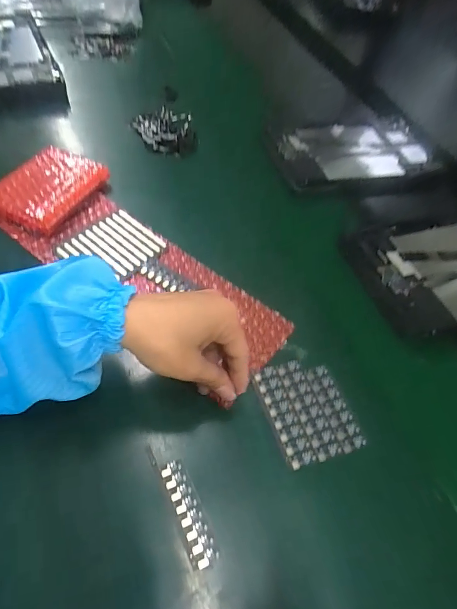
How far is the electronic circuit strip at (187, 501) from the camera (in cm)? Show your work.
Opposite edges: (150, 447), (197, 571)
Real size ~ 10.4 cm
Apparent size = sqrt((197 - 150)**2 + (571 - 447)**2) = 133 px
Focal length ~ 370 px
Depth = focal length * real size / apparent size = 370 * 10.4 / 133 = 28.9 cm
